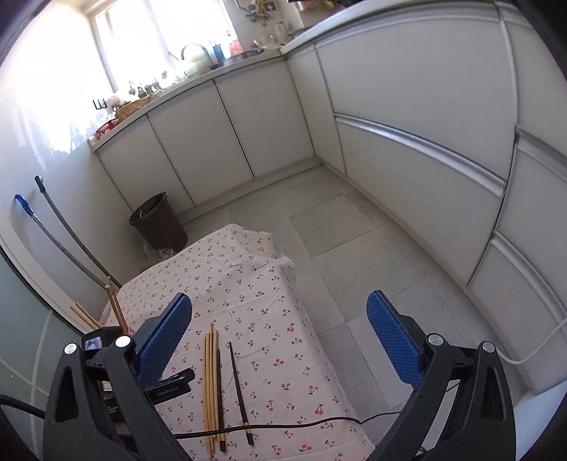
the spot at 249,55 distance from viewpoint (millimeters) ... 956
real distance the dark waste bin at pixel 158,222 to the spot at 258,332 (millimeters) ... 880
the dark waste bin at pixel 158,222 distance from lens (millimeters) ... 987
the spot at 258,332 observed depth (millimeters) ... 367
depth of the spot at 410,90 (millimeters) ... 357
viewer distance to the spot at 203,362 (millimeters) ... 339
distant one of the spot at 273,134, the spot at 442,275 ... spot at 273,134
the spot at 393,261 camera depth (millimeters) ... 675
